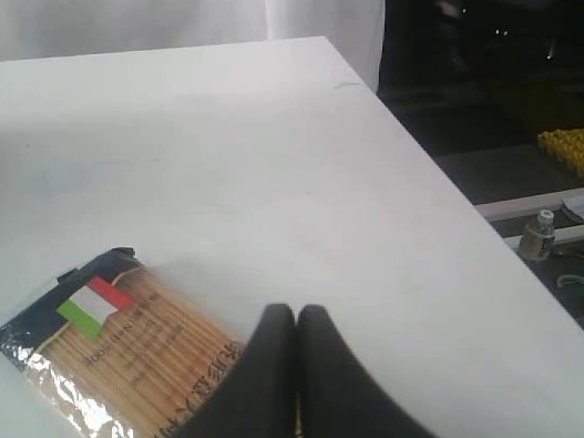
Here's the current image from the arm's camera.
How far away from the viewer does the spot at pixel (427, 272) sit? Around 38.2cm
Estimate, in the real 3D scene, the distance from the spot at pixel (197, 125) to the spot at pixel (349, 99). Around 17.2cm
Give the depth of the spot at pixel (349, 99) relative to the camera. Around 60.2cm
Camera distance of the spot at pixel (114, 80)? Around 63.2cm
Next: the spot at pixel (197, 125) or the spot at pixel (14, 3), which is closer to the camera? The spot at pixel (197, 125)
